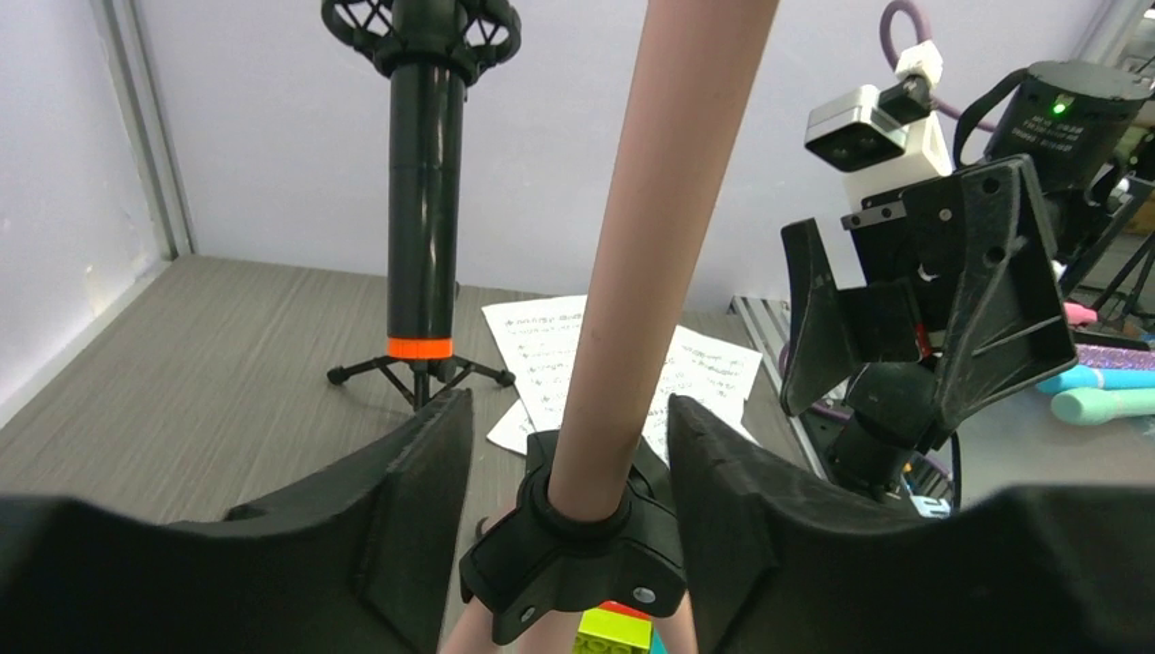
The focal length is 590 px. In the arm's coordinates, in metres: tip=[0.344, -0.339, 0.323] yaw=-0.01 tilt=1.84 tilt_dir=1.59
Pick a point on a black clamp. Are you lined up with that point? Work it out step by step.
Black clamp: at (546, 564)
Going straight down, the gripper lands at: (559, 459)
Gap right in the image ≈ -0.002 m
Gap up in the image ≈ -0.027 m
Image right, in the arm's axes = (cos(yaw), sin(yaw)) = (cos(-0.01), sin(-0.01)) = (1.000, -0.010)
Image up, in the arm's axes = (-sin(yaw), cos(yaw)) = (0.010, 1.000)
Move = gap right · image right + gap up · image up = -0.002 · (1.000, -0.010) + (-0.027) · (0.010, 1.000) = (-0.002, -0.027) m
Goal = tip + move = (0.344, -0.339) + (-0.002, -0.027) = (0.342, -0.366) m
Distance to move = √((-0.002)² + (-0.027)²) = 0.027 m
Lined up (within 0.02 m)? 0.027 ≥ 0.02, so no
